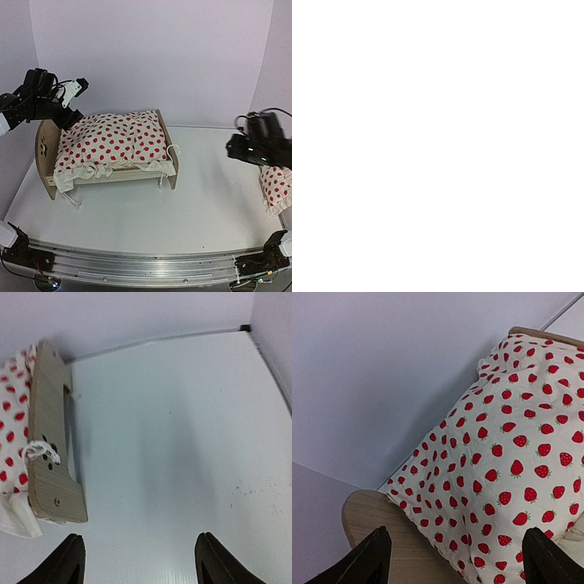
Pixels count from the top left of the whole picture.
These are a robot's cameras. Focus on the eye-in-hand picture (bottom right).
How much reach is still needed along the approach axis to get level with the headboard at pixel <382, 514>? A rough figure will do.
Answer:
Approximately 18 cm.
For the next grasp on the headboard at pixel <382, 514>, shift left or shift right?
Answer:
The answer is left.
